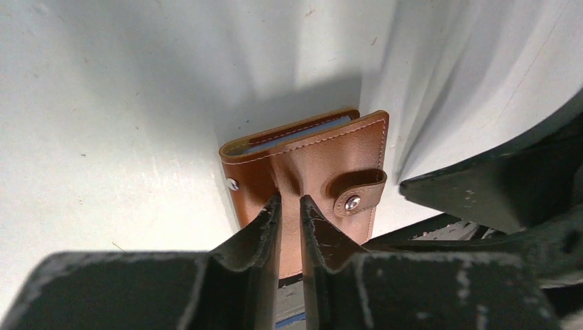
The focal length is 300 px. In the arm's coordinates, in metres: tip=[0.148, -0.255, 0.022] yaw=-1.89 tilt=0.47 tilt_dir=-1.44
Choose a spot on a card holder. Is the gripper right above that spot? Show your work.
Card holder: at (323, 161)
Where the gripper would land: (285, 195)
Gap right in the image ≈ 0.020 m
Gap up in the image ≈ 0.017 m
Image right, in the arm's axes = (cos(yaw), sin(yaw)) = (cos(-1.89), sin(-1.89)) = (-0.314, -0.949)
Image up, in the arm's axes = (-sin(yaw), cos(yaw)) = (0.949, -0.314)
Move = gap right × image right + gap up × image up = 0.020 × (-0.314, -0.949) + 0.017 × (0.949, -0.314) = (0.010, -0.024) m
Goal = tip + move = (0.148, -0.255) + (0.010, -0.024) = (0.158, -0.279) m
Distance to move = √(0.010² + (-0.024)²) = 0.026 m
Lined up (within 0.02 m)? 0.026 ≥ 0.02, so no
